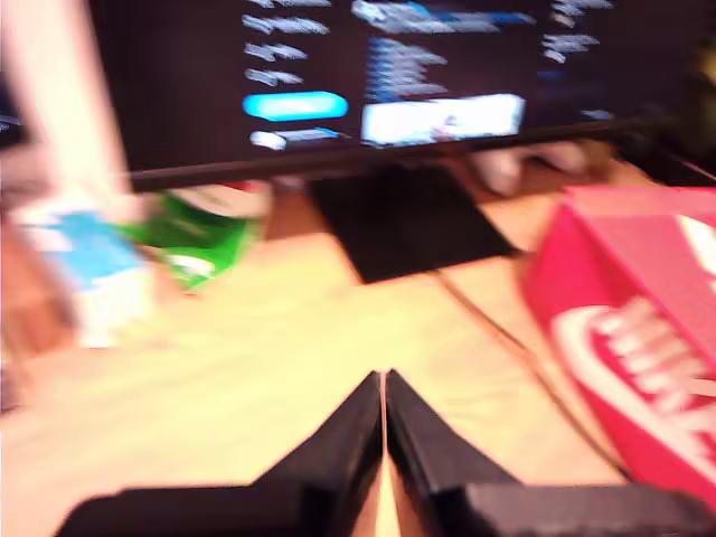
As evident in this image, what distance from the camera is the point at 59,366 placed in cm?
38.1

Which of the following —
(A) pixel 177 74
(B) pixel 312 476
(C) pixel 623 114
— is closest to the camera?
(B) pixel 312 476

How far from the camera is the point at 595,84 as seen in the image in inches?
19.50

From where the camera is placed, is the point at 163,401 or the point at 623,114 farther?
the point at 623,114

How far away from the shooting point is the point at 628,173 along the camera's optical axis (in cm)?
71.5

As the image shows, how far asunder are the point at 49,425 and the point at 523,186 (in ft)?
1.849

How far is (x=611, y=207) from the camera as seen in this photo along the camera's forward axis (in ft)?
1.402

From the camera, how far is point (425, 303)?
1.554ft

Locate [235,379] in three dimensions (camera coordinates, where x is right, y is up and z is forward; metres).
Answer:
(-0.105, -0.078, 0.392)

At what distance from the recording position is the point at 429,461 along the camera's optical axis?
8.6cm

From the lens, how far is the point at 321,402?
0.387 m

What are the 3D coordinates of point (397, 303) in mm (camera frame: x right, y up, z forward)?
(25, -23, 470)

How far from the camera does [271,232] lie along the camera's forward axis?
20.54 inches

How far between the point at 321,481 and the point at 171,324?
0.378 meters

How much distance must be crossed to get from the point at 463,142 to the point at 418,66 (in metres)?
0.098

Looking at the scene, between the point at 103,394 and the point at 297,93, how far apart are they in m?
0.262

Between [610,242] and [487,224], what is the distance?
7.47 inches

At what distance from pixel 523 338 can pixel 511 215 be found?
200 millimetres

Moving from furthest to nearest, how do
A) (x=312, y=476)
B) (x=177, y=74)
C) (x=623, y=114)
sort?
1. (x=623, y=114)
2. (x=177, y=74)
3. (x=312, y=476)

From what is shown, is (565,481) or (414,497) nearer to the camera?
(414,497)

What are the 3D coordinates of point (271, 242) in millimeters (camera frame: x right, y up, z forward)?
(-101, 37, 511)

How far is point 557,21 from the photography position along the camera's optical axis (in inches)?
16.79
